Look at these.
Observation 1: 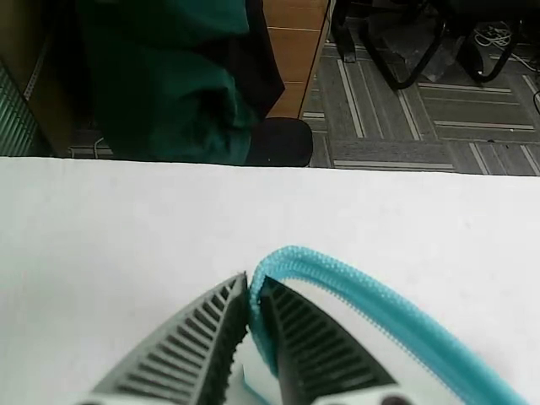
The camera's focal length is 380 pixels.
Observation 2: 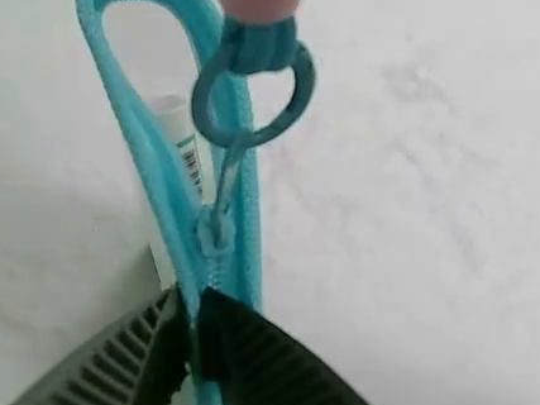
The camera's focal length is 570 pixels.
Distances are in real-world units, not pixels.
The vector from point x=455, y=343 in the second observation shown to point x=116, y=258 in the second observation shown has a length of 0.19 metres.
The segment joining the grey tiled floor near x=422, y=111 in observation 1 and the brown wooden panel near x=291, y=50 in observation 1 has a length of 0.74 metres.
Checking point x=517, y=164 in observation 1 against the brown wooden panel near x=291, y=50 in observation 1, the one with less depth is the brown wooden panel near x=291, y=50 in observation 1.
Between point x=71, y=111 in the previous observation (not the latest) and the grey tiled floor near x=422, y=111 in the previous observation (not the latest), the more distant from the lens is the grey tiled floor near x=422, y=111 in the previous observation (not the latest).
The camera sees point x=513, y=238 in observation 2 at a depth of 0.33 metres.
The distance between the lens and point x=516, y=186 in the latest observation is 0.34 metres.
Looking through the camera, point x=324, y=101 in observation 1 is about 1.57 metres away.
